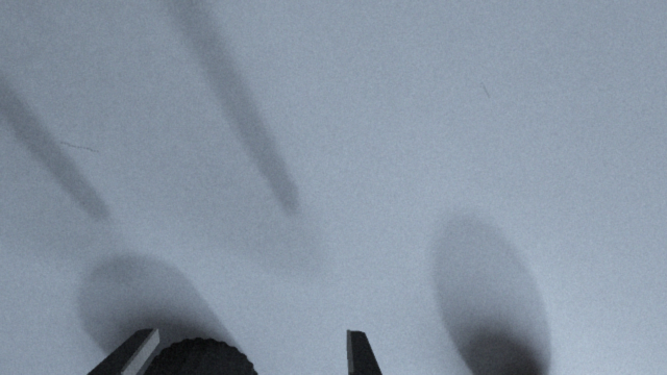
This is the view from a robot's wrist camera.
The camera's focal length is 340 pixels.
- farther item, the surface at (554, 279) vs the surface at (312, 118): The surface at (554, 279)
- depth of the surface at (201, 85): 0.126 m
- the surface at (311, 290) depth (from camera): 0.148 m
- lens-to-surface at (251, 10) distance: 0.121 m
- depth of the surface at (60, 109): 0.127 m
- the surface at (2, 197) depth from viewpoint: 0.134 m
